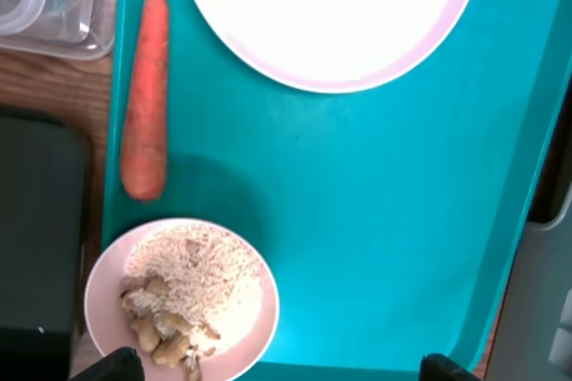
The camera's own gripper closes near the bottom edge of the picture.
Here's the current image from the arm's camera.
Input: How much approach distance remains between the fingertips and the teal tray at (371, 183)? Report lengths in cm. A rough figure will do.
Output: 21 cm.
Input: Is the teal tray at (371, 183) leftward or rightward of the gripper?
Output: Right.
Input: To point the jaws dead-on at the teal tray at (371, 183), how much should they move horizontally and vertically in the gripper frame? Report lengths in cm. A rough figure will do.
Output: 7 cm right; 3 cm down.
